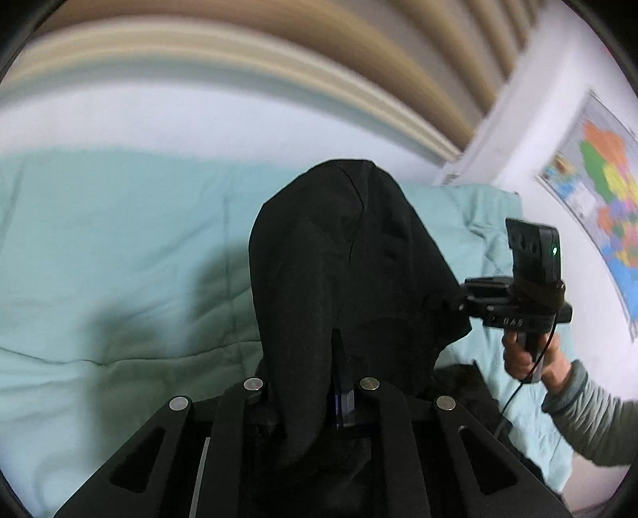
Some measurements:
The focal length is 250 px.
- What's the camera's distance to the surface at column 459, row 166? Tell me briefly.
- It's about 0.833 m away.
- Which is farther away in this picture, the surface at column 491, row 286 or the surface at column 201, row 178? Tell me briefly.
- I'd go with the surface at column 201, row 178.
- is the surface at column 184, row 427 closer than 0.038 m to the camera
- No.
